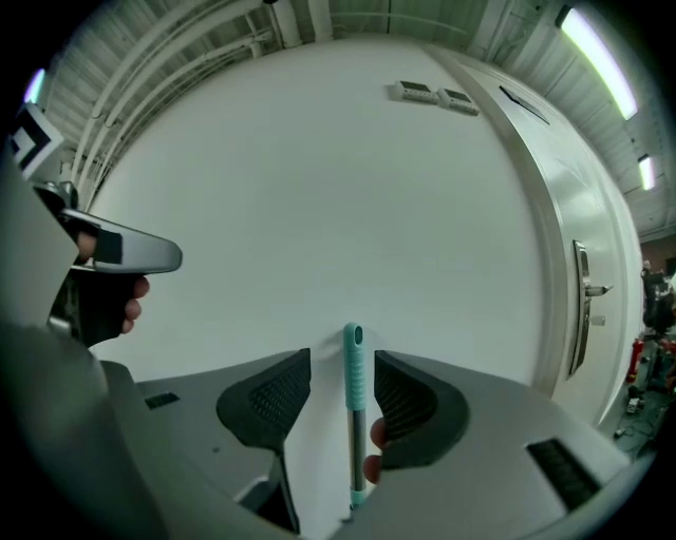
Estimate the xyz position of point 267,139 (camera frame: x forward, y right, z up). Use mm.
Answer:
(245, -145, 256)

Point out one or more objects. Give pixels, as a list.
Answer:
- mop (354, 384)

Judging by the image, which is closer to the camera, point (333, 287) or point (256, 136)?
point (333, 287)

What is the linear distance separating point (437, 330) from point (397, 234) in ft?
0.463

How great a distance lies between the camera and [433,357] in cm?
18.4

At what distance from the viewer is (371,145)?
228mm

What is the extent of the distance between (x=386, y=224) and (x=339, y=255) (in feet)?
0.253

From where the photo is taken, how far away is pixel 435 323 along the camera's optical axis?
0.621 feet

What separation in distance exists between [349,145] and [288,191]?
0.131 m

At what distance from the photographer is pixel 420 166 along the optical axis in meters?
0.218

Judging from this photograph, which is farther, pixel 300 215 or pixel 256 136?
pixel 256 136

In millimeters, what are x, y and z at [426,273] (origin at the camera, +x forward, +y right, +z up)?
(198, 112, -5)

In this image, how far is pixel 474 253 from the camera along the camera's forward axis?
0.645ft

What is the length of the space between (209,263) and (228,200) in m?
0.112

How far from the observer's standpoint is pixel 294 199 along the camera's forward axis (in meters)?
0.222

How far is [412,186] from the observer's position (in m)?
0.214

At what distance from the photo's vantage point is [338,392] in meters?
0.184
